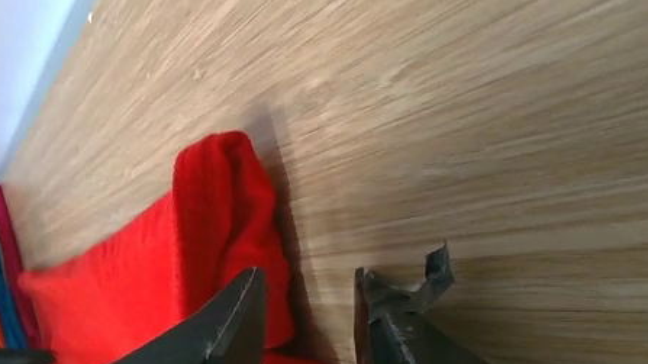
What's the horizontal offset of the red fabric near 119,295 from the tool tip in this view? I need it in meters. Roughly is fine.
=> Left 0.12 meters
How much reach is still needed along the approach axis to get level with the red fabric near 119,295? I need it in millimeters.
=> 94 millimeters
